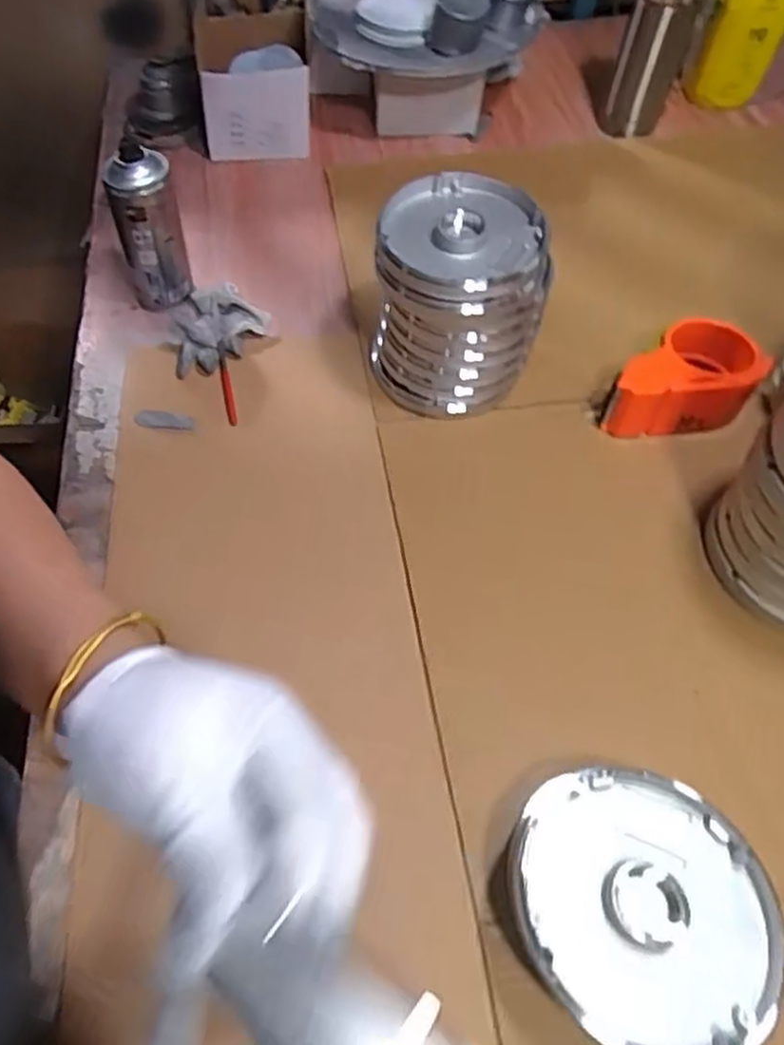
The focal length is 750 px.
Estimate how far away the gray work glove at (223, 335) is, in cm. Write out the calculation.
Edges: (174, 329), (269, 329)
True size ≈ 9.6 cm
Apparent size = 269 - 174 = 95 px
Depth = focal length × true size / apparent size = 750 × 9.6 / 95 = 75.8 cm
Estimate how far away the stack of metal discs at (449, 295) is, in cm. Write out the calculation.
Edges: (456, 172), (456, 418)
True size ≈ 22.0 cm
Apparent size = 418 - 172 = 246 px
Depth = focal length × true size / apparent size = 750 × 22.0 / 246 = 67.1 cm
